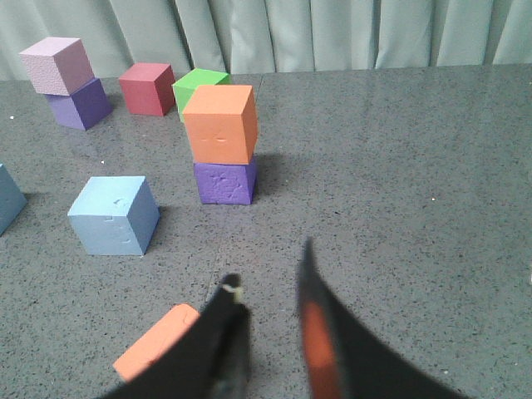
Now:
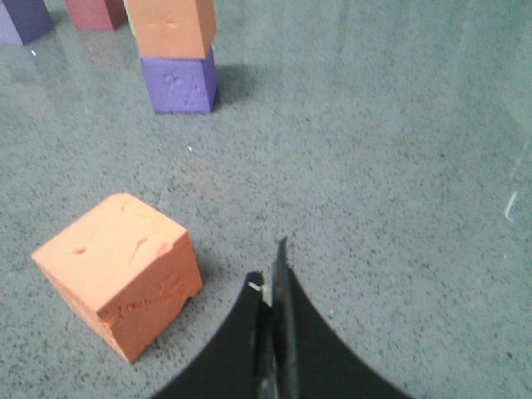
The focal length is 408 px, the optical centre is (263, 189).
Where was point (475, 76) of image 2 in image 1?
[492, 172]
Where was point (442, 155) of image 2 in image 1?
[461, 256]
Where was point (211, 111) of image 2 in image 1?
[251, 203]
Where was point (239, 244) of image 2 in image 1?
[278, 342]
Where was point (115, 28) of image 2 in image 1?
[164, 114]
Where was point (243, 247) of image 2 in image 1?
[281, 344]
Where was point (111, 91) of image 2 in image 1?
[163, 179]
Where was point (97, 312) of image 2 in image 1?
out of view
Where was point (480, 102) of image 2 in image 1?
[496, 200]
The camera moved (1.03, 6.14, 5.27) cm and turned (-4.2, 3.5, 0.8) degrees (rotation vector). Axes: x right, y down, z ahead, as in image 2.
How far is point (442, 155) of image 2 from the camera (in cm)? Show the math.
In image 1: (461, 256)
Lens distortion: small
With the camera's turn undone = (461, 256) rotated by (4.2, -3.5, -0.8) degrees = (430, 222)
Shift in y = 222 - 155 = 67 px
Pixels from centre = 222 - 189 = 33 px
Depth = (focal length * move down - pixels from centre * move ahead) / shift = (408 * 6.14 - 33 * 5.27) / 67 = (2505.12 - 173.91) / 67 = 2331.21 / 67 = 34.8 cm
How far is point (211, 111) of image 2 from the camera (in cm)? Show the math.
In image 1: (251, 203)
Lens distortion: small
With the camera's turn undone = (251, 203) rotated by (4.2, -3.5, -0.8) degrees = (226, 173)
Shift in y = 173 - 111 = 62 px
Pixels from centre = 173 - 189 = -16 px
Depth = (focal length * move down - pixels from centre * move ahead) / shift = (408 * 6.14 - (-16) * 5.27) / 62 = (2505.12 - (-84.32)) / 62 = 2589.44 / 62 = 41.8 cm
